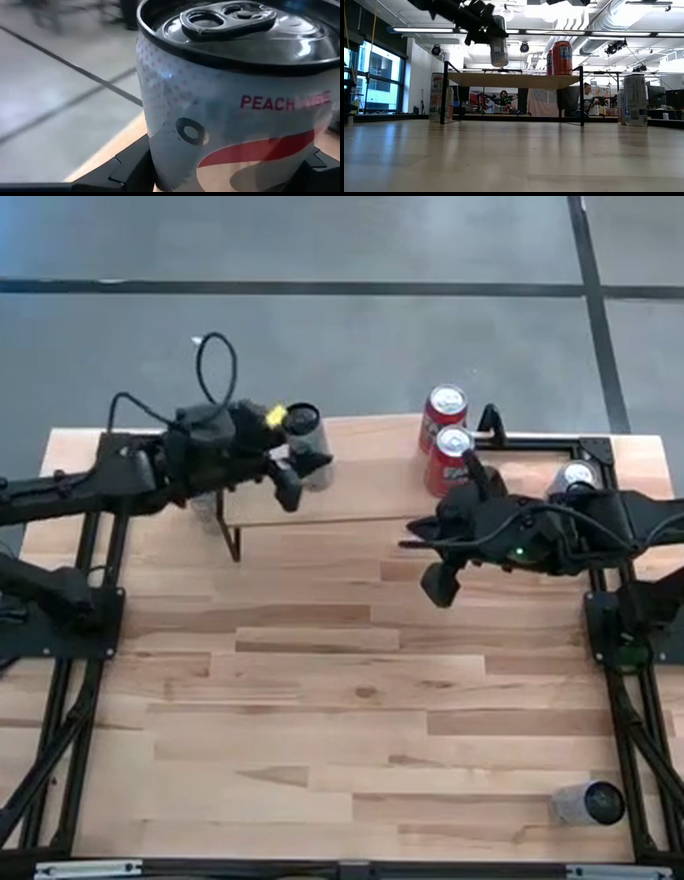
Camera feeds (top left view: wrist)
The image puts the can located at (247, 109) at a depth of 46 millimetres.
Of the two, the spot at (47, 32) and the spot at (148, 149), the farther is the spot at (47, 32).
Looking through the camera, the spot at (3, 176) is about 1280 millimetres away.
The distance of the can located at (247, 109) from the spot at (266, 43) is about 22 millimetres.
The spot at (38, 125) and the spot at (266, 43) differ in depth, and the closer of them is the spot at (266, 43).
The camera depth at the spot at (215, 184) is 63 millimetres.
The spot at (26, 141) lies at roughly 1498 millimetres from the camera.
